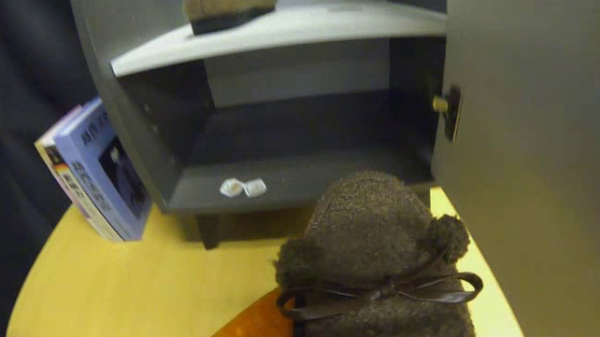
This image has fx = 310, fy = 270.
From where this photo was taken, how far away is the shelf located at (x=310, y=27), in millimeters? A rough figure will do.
Approximately 218 mm.

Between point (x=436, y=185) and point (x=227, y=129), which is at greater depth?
Point (x=227, y=129).

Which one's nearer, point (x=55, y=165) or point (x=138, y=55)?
Point (x=138, y=55).

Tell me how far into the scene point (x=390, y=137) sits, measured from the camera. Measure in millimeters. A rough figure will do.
Approximately 404 mm.

